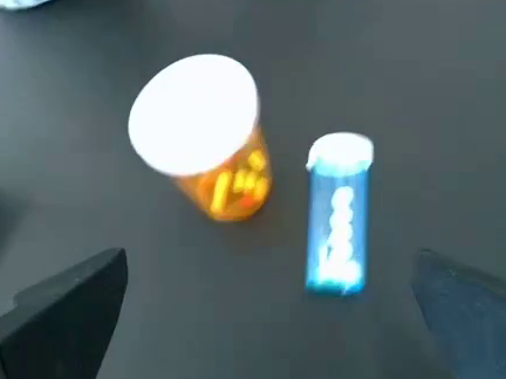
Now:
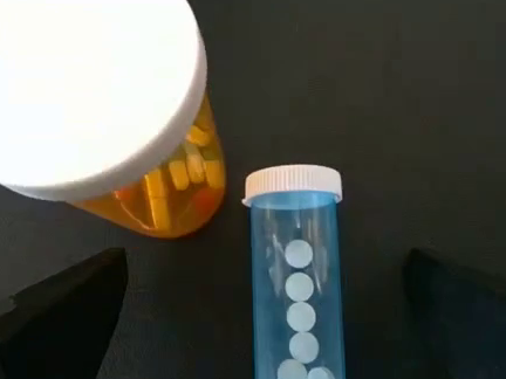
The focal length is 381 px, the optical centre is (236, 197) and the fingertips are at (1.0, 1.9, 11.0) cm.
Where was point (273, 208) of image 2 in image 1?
[326, 176]
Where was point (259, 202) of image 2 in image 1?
[317, 172]
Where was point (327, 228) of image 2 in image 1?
[360, 190]
